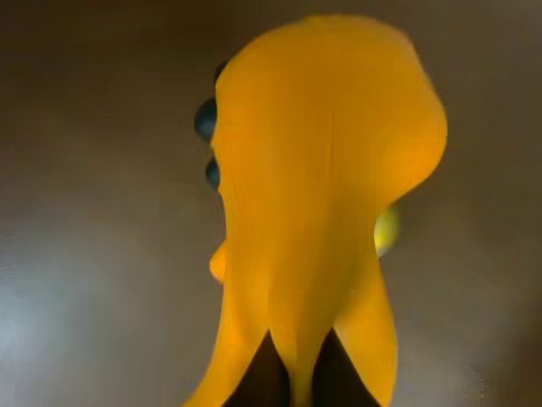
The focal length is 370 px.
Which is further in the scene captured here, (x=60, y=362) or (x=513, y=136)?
(x=60, y=362)

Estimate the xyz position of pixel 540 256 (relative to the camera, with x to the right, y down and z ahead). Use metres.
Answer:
(0.220, 0.043, 0.278)

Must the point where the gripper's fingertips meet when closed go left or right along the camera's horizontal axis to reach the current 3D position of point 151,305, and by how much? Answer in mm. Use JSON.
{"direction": "left", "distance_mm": 104}

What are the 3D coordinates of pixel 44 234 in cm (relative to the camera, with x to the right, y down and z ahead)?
(-18.5, 2.6, 31.8)

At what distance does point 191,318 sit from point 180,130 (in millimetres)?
154

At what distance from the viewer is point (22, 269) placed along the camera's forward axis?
318 mm

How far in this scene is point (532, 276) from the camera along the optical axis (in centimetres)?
27.7

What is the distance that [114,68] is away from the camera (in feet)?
1.056

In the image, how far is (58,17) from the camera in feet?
1.082

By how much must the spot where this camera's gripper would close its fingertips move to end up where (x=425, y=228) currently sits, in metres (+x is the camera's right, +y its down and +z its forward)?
(0.118, -0.013, 0.194)

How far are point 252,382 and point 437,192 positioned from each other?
27.0 cm

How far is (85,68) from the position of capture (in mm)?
324

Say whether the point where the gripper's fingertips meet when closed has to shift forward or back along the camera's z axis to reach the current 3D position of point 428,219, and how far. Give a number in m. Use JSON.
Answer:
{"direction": "forward", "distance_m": 0.194}

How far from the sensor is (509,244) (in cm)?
28.1

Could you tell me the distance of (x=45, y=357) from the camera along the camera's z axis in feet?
1.020

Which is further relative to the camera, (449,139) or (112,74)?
(112,74)

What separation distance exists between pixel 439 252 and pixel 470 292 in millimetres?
40

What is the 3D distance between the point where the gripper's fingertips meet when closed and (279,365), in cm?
2.8

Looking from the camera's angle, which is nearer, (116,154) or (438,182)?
(438,182)

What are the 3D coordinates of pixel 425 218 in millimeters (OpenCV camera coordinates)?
(126, 12, 289)

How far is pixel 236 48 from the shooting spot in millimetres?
313

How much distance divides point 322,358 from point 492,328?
279 mm

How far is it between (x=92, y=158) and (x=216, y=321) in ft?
0.556

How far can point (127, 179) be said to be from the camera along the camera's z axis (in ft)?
1.032

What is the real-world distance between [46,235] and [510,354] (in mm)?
390
